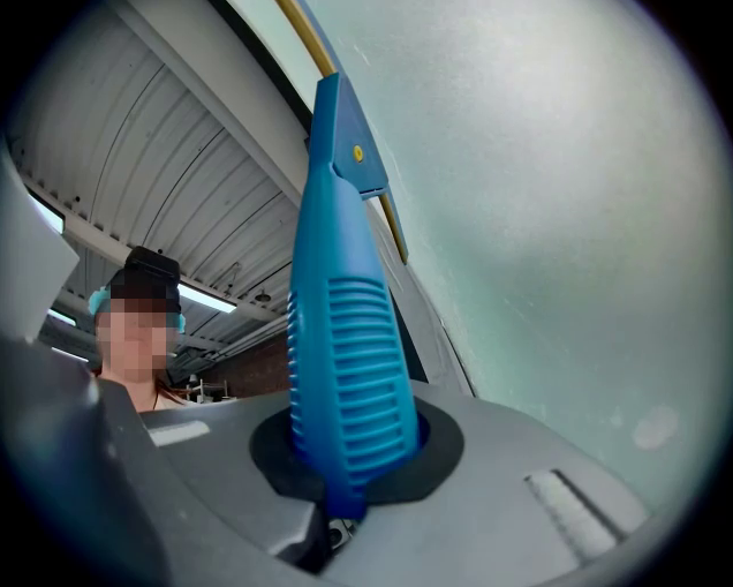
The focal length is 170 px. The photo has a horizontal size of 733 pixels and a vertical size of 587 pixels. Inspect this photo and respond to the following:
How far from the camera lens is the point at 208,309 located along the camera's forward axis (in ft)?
7.244

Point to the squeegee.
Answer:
(342,344)

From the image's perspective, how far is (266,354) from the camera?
289.4cm

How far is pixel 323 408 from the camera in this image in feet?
0.168

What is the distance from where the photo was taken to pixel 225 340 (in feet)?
10.562

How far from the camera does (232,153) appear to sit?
888 millimetres

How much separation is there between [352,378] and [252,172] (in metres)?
1.709

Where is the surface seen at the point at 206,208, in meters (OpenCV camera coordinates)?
(-1.430, -0.752, 1.124)

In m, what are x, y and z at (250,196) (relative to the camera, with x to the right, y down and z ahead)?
(-1.023, -0.849, 1.243)

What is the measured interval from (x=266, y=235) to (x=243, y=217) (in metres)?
0.319

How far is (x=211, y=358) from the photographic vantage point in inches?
116.27

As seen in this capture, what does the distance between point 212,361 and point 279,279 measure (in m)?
3.006

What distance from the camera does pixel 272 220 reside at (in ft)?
5.037

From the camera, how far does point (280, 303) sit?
2.829 metres

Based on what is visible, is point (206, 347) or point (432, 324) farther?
point (206, 347)

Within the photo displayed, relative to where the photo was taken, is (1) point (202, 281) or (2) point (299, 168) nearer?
(2) point (299, 168)

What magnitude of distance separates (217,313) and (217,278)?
0.936m

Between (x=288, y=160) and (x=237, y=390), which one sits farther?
(x=237, y=390)
